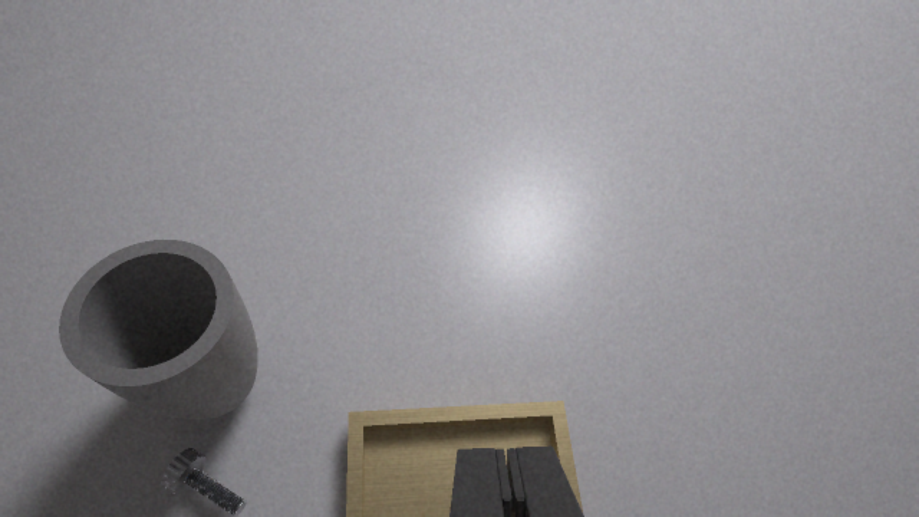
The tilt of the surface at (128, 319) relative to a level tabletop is 87 deg.
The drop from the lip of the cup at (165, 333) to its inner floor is 6 centimetres.
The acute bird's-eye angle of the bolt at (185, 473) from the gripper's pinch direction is 30 deg.
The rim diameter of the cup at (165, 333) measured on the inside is 4 centimetres.
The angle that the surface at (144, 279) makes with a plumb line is 1 deg.
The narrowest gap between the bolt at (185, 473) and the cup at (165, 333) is 1 centimetre.
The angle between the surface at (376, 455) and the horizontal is 0 deg.
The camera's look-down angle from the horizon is 59 deg.
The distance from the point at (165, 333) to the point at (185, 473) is 5 centimetres.
